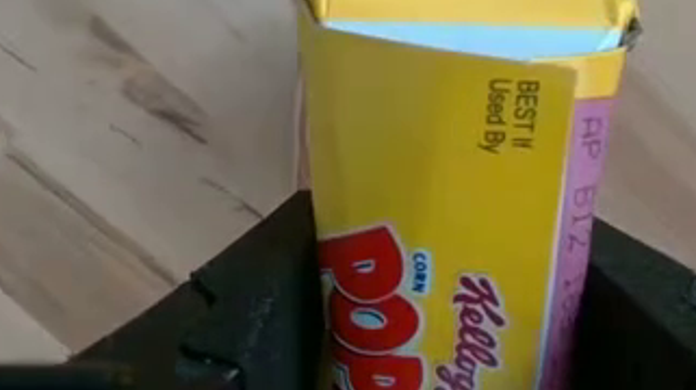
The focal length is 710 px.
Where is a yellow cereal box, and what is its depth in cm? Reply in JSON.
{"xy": [462, 63], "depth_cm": 7.1}
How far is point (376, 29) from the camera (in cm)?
7.3
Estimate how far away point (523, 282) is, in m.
0.07
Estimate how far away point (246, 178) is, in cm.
21.4
